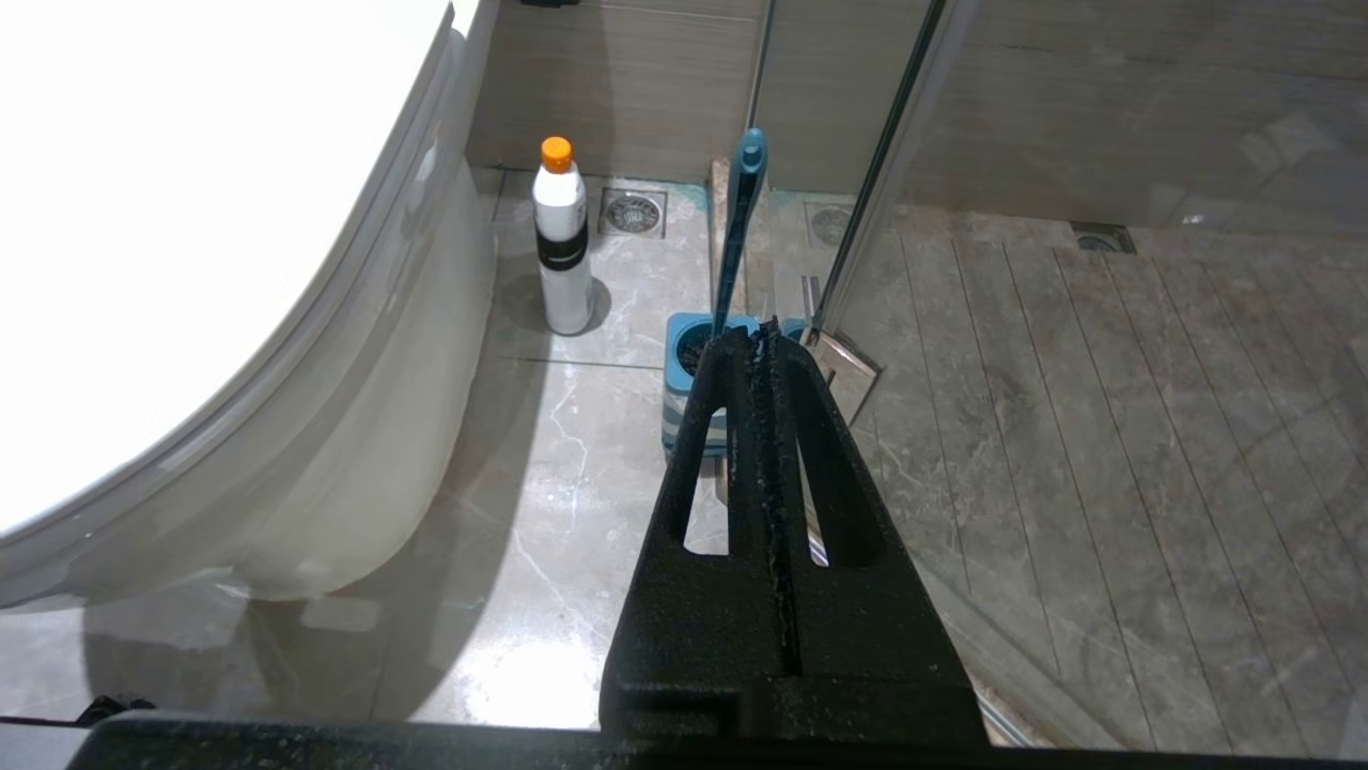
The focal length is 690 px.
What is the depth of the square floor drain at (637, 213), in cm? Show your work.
Physical span ≈ 9.3 cm
Edges: (601, 211), (664, 215)
Apparent span = sqrt((664 - 601)^2 + (215 - 211)^2) = 63 px
Depth = focal length * physical span / apparent span = 690 * 9.3 / 63 = 101.9 cm
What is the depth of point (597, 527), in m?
0.76
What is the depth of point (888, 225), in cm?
40.8
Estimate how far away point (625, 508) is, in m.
0.77
